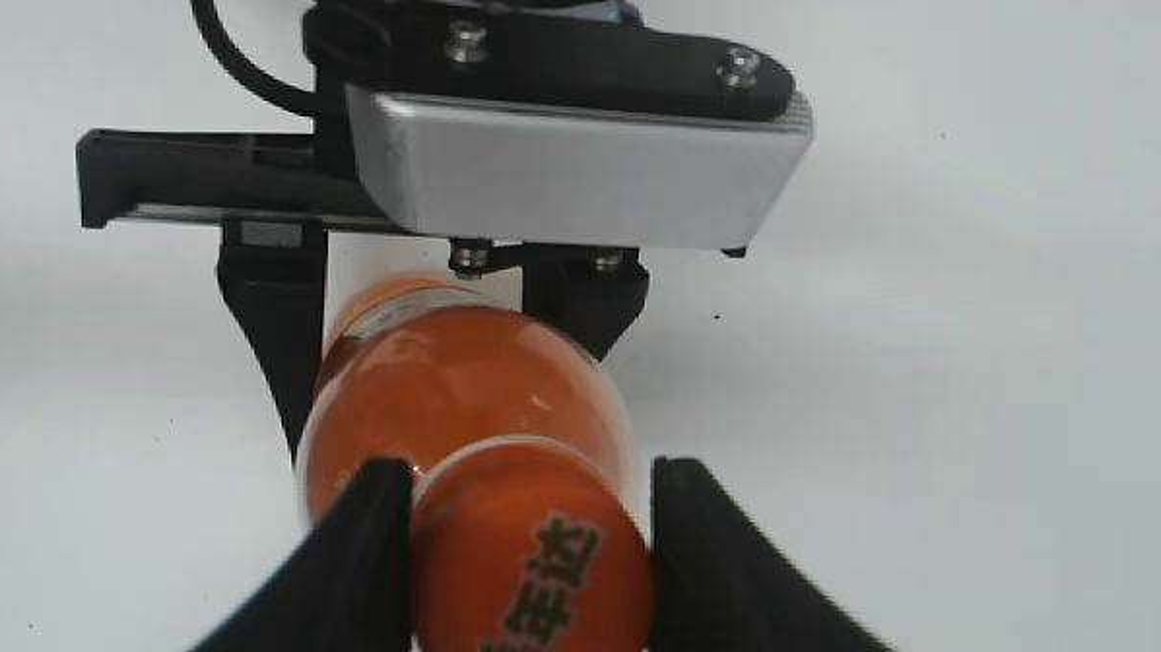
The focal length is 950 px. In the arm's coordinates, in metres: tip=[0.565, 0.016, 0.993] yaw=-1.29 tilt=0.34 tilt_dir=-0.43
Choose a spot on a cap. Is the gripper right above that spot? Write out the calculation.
Cap: at (534, 596)
Going straight down, the gripper lands at: (535, 538)
Gap right in the image: about -0.002 m
Gap up in the image: about -0.004 m
Image right, in the arm's axes = (cos(yaw), sin(yaw)) = (cos(-1.29), sin(-1.29)) = (0.277, -0.961)
Image up, in the arm's axes = (-sin(yaw), cos(yaw)) = (0.961, 0.277)
Move = gap right * image right + gap up * image up = -0.002 * (0.277, -0.961) + (-0.004) * (0.961, 0.277) = (-0.004, 0.001) m
Target = tip + move = (0.565, 0.016) + (-0.004, 0.001) = (0.561, 0.017) m
Distance to move = sqrt((-0.004)^2 + 0.001^2) = 0.004 m
Lined up (within 0.02 m)? 0.004 < 0.02, so yes
